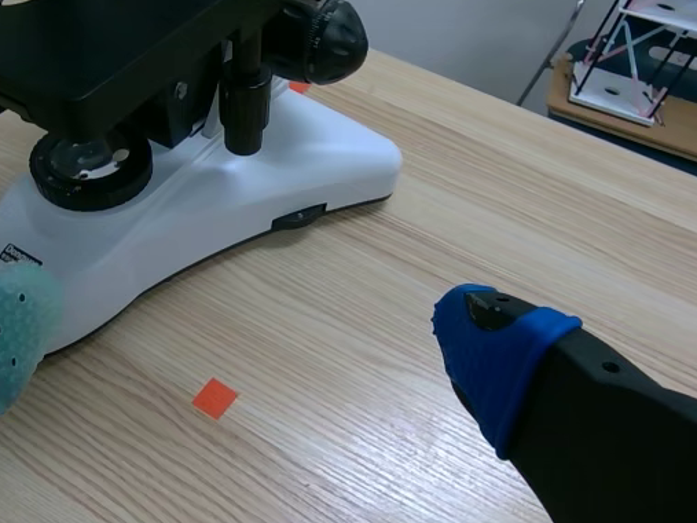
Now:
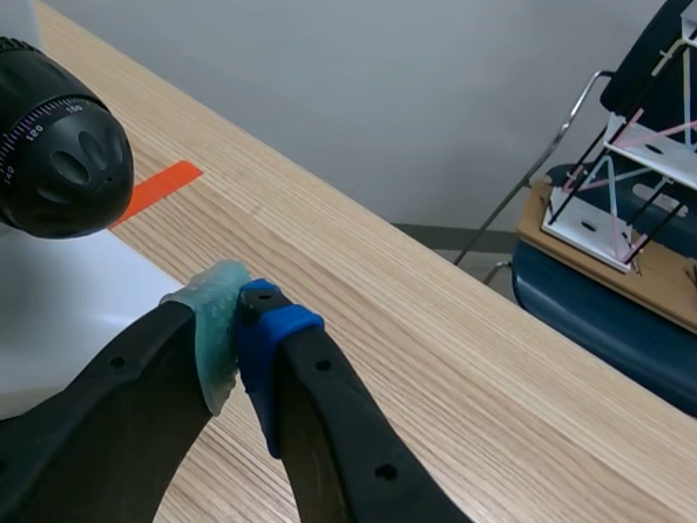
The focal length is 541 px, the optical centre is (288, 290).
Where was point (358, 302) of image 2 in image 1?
[461, 138]
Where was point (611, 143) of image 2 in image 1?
[625, 8]
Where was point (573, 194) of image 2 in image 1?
[594, 66]
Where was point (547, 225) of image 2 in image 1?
[574, 95]
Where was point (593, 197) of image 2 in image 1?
[612, 65]
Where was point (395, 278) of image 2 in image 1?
[482, 121]
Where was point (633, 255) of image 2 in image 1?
[655, 109]
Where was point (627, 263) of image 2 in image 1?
[650, 117]
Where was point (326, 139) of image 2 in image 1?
hidden
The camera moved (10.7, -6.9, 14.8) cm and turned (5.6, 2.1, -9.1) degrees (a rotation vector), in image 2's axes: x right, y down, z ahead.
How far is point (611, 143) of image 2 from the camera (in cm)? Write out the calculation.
Same point in image 1: (625, 8)
Lens distortion: too large to triangulate
Depth ≈ 78.2 cm
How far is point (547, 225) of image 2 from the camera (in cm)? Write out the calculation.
Same point in image 1: (574, 95)
Lens distortion: small
Corrected for the turn = (574, 95) rotated by (-5.6, -2.1, 9.1) degrees = (564, 199)
Shift in y = 199 - 225 = -26 px
Pixels from centre = 199 - 290 = -91 px
Depth = (focal length · move down - pixels from centre · move ahead) / shift = (541 · (-6.9) - (-91) · 14.8) / (-26) = (-3732.9 - (-1346.8)) / (-26) = -2386.1 / (-26) = 91.8 cm
